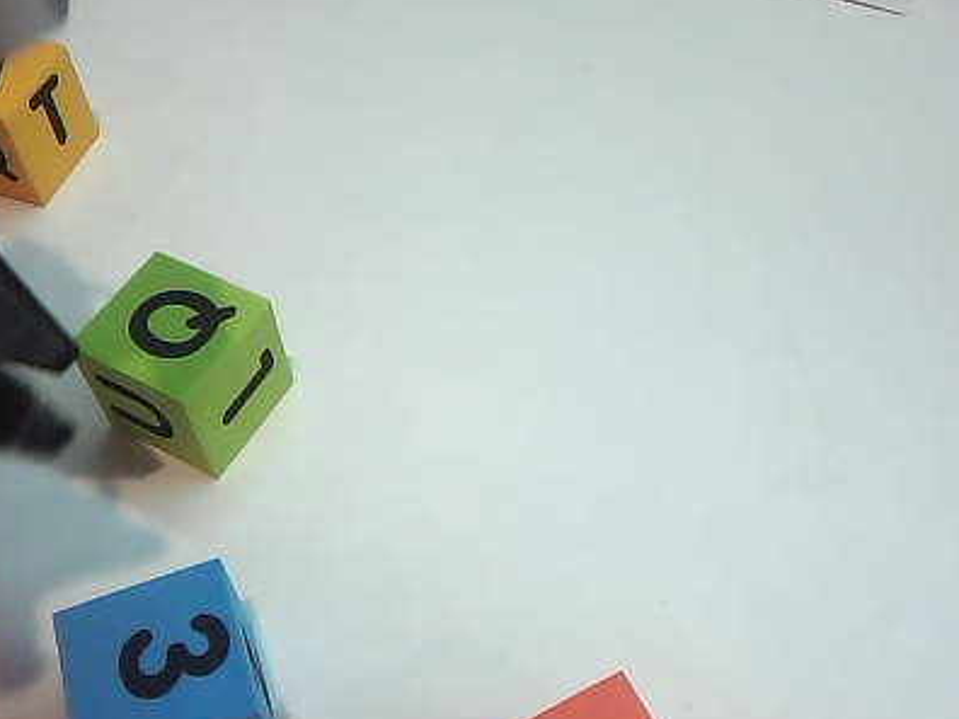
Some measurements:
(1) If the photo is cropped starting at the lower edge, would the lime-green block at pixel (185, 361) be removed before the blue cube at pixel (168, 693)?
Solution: no
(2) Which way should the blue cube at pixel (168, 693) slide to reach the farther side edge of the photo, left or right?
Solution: right
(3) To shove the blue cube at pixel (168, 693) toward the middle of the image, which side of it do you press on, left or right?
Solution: left
